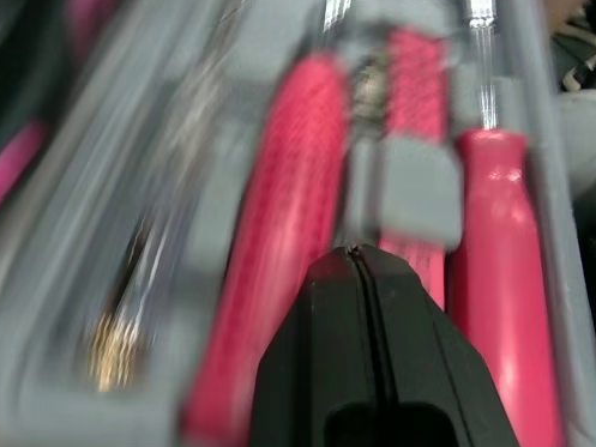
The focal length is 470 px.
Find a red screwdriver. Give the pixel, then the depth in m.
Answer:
[503, 291], 0.105 m

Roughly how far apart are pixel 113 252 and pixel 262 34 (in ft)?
0.237

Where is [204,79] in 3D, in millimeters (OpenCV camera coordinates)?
(-23, -35, 116)

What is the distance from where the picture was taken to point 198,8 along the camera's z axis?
0.126 m

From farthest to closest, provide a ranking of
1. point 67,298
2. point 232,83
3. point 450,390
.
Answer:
point 232,83, point 67,298, point 450,390

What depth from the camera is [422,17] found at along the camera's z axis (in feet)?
0.495

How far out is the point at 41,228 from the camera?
9.0 cm

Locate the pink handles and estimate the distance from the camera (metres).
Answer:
[282,233], 0.102 metres

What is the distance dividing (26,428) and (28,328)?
0.053 ft

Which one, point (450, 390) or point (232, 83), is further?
point (232, 83)

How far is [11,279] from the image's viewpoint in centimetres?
8.5

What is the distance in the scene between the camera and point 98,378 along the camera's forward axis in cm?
8.2

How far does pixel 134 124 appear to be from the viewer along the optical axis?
4.10 inches

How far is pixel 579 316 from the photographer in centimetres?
11.0

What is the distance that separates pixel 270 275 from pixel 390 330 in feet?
0.126

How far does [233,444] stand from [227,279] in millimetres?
31

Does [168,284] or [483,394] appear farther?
[168,284]

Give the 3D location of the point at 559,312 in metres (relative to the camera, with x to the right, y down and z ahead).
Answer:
(0.063, 0.022, 0.111)

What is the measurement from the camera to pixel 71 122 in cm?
10.1
